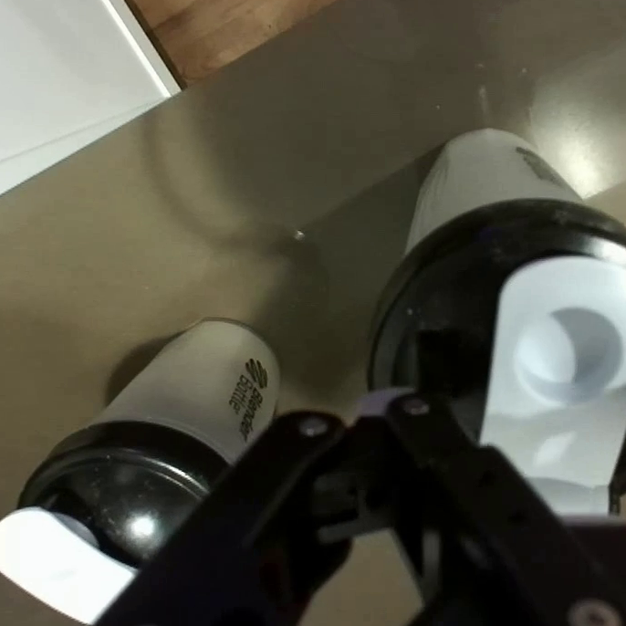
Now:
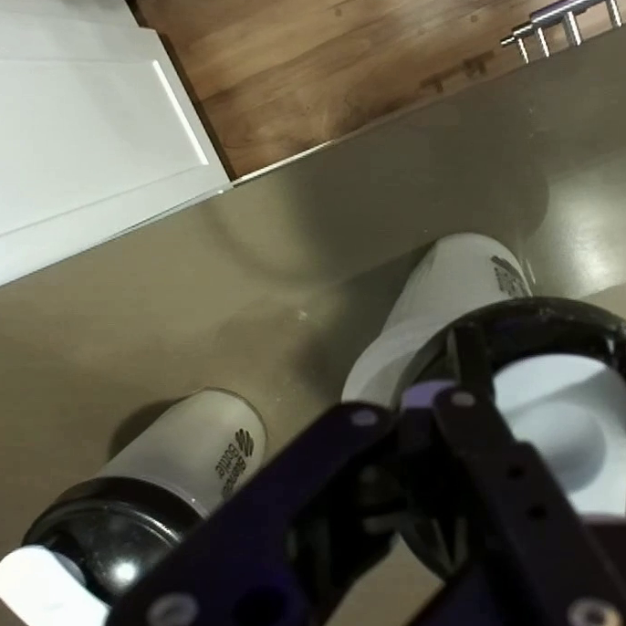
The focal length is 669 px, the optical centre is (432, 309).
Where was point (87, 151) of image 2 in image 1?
[34, 85]
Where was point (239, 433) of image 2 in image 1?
[250, 364]
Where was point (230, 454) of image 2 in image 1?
[243, 387]
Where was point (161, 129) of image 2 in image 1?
[113, 59]
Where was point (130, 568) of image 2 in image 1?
[147, 522]
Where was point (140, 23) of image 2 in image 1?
out of view
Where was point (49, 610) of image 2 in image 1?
[60, 579]
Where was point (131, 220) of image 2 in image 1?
hidden
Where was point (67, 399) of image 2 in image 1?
[50, 347]
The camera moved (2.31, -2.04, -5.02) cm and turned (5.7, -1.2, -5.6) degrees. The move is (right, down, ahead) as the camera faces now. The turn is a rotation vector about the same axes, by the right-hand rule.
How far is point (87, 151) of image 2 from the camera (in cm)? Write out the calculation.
Match in image 1: (34, 85)
Lens distortion: small
Without the rotation = (34, 85) rotated by (-5.7, 1.2, 5.6) degrees = (84, 124)
Parallax in y = 124 - 151 = -27 px
Pixels from centre = 124 - 309 = -185 px
Depth = (focal length * move down - pixels from centre * move ahead) / parallax = (669 * (-2.04) - (-185) * (-5.02)) / (-27) = (-1364.76 - 928.7) / (-27) = -2293.46 / (-27) = 84.9 cm
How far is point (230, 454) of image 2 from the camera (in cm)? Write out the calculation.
Match in image 1: (243, 387)
Lens distortion: small
Without the rotation = (243, 387) rotated by (-5.7, 1.2, 5.6) degrees = (245, 436)
Parallax in y = 436 - 454 = -18 px
Pixels from centre = 436 - 309 = 127 px
Depth = (focal length * move down - pixels from centre * move ahead) / parallax = (669 * (-2.04) - 127 * (-5.02)) / (-18) = (-1364.76 - (-637.54)) / (-18) = -727.22 / (-18) = 40.4 cm
